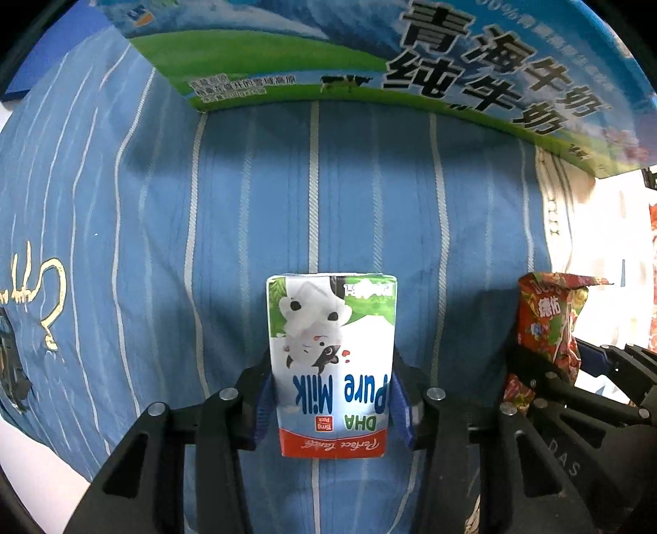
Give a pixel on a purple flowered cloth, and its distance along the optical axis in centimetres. This image doesn't seem to have a purple flowered cloth in it.
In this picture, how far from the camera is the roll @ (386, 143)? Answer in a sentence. The camera can't see the roll from here.
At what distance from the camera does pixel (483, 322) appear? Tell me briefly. Close to 12 cm.
